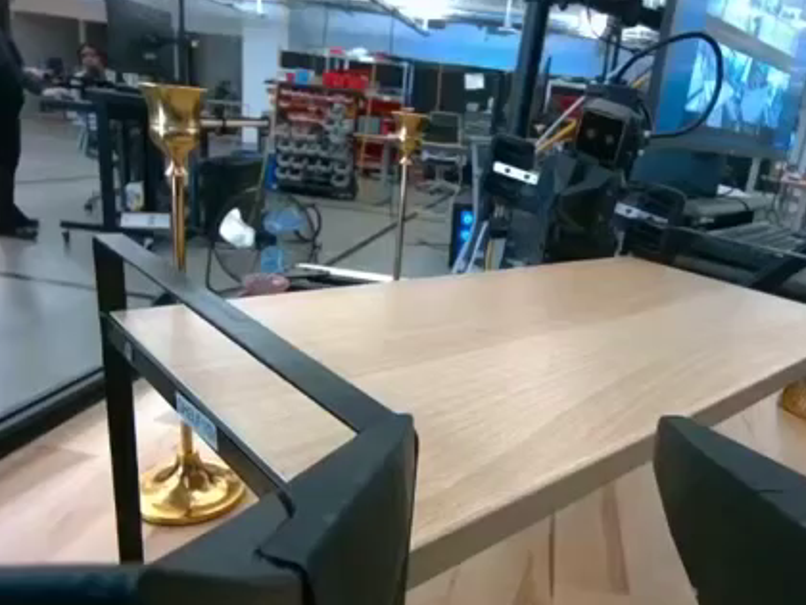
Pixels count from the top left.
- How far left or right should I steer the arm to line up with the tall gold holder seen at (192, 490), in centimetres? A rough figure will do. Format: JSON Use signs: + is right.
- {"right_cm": -18}
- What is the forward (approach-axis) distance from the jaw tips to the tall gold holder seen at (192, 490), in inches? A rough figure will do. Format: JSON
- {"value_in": 8}
